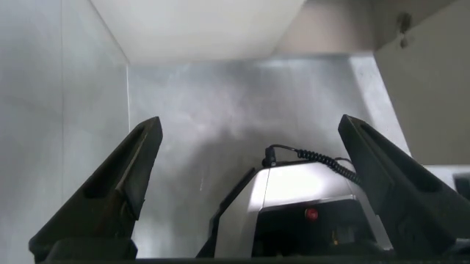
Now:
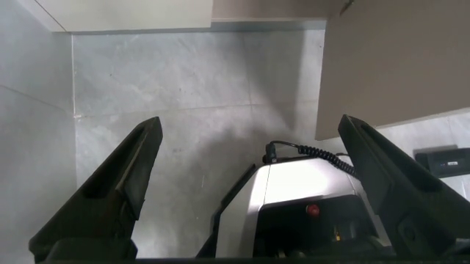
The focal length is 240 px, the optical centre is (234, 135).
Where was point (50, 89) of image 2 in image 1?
[117, 123]
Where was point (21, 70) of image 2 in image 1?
[102, 110]
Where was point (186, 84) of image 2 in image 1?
[238, 113]
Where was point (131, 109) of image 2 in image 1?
[186, 138]
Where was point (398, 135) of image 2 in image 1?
hidden
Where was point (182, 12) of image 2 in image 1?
[248, 50]
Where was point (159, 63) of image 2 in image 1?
[212, 92]
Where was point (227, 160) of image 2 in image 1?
hidden
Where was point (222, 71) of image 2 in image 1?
[271, 100]
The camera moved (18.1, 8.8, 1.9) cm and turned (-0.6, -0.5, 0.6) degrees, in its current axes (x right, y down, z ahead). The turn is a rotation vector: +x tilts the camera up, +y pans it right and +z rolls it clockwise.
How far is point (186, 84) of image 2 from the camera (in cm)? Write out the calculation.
Same point in image 1: (238, 113)
Lens distortion: small
Without the rotation = (238, 113) rotated by (0.6, 0.5, -0.6) degrees = (240, 110)
Disparity in x = 240 − 186 = 54 px
Pixels from centre = 240 − 234 = 6 px
Depth = (focal length × move right − pixels from centre × move ahead) ÷ disparity = (240 × 18.1 − 6 × 1.9) ÷ 54 = (4344 − 11.4) ÷ 54 = 4332.6 ÷ 54 = 80.2 cm
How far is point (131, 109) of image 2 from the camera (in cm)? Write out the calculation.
Same point in image 1: (186, 138)
Lens distortion: small
Without the rotation = (186, 138) rotated by (0.6, 0.5, -0.6) degrees = (188, 136)
Disparity in x = 188 − 131 = 57 px
Pixels from centre = 188 − 234 = -46 px
Depth = (focal length × move right − pixels from centre × move ahead) ÷ disparity = (240 × 18.1 − (-46) × 1.9) ÷ 57 = (4344 − (-87.4)) ÷ 57 = 4431.4 ÷ 57 = 77.7 cm
